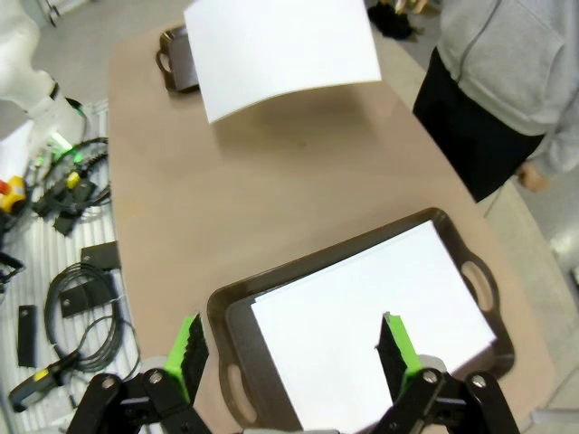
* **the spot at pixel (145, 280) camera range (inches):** 18.7
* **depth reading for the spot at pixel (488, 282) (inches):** 17.0
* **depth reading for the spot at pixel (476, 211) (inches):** 20.1
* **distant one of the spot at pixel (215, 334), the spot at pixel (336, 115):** spot at pixel (336, 115)
